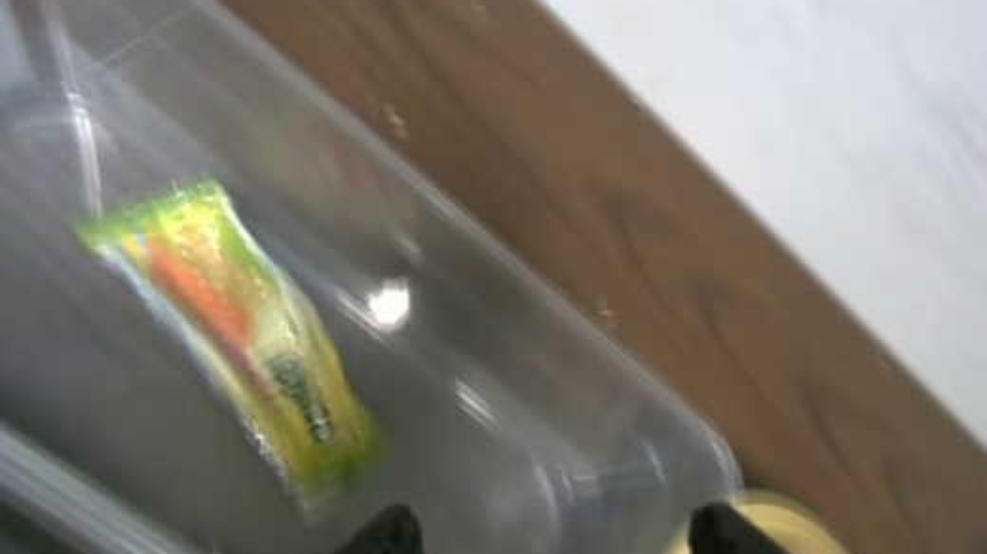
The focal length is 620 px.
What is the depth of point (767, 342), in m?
0.421
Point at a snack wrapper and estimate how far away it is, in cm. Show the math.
Pixel: (177, 243)
Edge pixels: (142, 202), (360, 465)
Span in the image = sqrt((360 - 142)^2 + (465 - 202)^2) = 342 px
Real span: about 13.7 cm
Distance = focal length * real span / span in the image = 620 * 13.7 / 342 = 24.8 cm
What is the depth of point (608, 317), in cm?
36.0
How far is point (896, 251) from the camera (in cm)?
42.9
